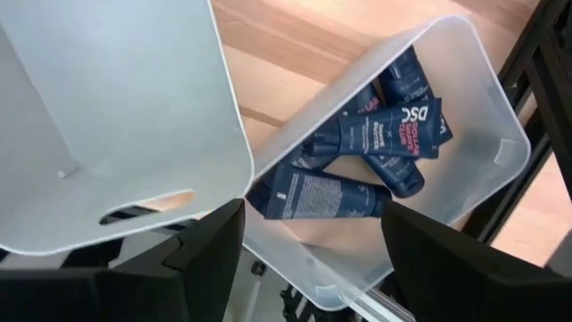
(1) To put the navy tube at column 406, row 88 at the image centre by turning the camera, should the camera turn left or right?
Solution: right
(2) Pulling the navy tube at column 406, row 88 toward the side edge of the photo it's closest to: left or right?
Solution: right
